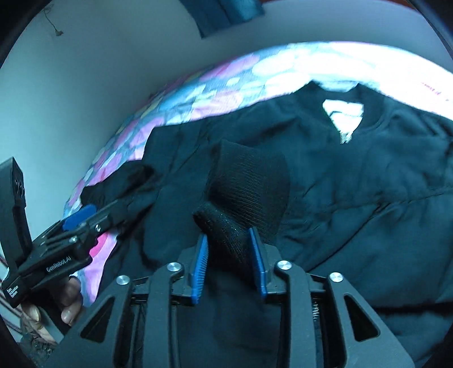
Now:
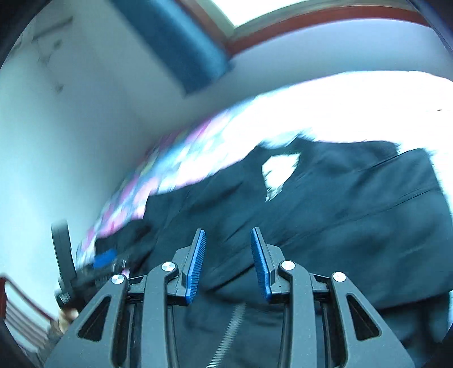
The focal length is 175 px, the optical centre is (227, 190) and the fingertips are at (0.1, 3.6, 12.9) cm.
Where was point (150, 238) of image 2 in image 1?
[150, 188]
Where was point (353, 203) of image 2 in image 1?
[445, 172]
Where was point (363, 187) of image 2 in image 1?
[449, 157]
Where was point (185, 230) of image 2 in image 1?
[200, 181]
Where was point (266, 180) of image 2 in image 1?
[333, 121]
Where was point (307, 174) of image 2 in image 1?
[385, 125]
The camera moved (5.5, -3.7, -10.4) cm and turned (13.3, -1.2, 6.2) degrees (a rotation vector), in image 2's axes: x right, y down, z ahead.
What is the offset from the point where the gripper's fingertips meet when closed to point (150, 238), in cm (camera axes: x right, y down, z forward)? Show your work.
In image 1: (150, 188)
Lens distortion: too large to triangulate
Depth by eye ≈ 33.3 cm
Right of the camera ≈ -16.1 cm
Down from the camera ≈ 10.1 cm
From the fingertips = (right, down, depth) - fingertips = (-16.1, 10.1, 33.3) - (0.1, 3.6, 12.9) = (-16.2, 6.5, 20.4) cm
Between the fingers? no
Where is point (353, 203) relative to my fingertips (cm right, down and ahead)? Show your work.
In image 1: (445, 172)
Lens distortion: too large to triangulate
Depth by eye ≈ 16.3 cm
Right of the camera ≈ 14.6 cm
Down from the camera ≈ 1.5 cm
From the fingertips = (right, down, depth) - fingertips = (14.6, 1.5, 16.3) - (0.1, 3.6, 12.9) = (14.5, -2.1, 3.4) cm
Between the fingers? no
